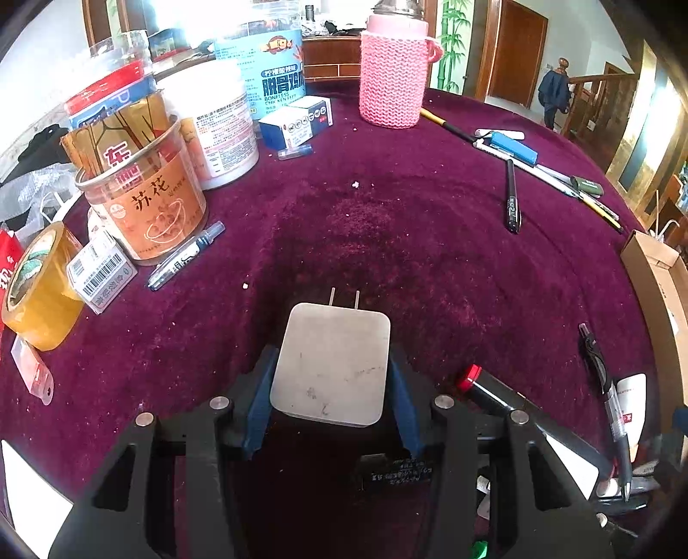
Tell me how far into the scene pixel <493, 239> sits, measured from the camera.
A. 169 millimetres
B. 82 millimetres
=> A.
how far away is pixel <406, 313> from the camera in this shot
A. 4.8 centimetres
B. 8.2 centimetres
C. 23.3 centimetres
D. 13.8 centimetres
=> D.
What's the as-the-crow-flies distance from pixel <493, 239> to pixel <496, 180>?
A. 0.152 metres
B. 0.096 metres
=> B.
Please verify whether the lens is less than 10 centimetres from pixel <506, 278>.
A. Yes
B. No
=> B.
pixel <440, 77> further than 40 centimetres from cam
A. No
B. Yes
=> B.
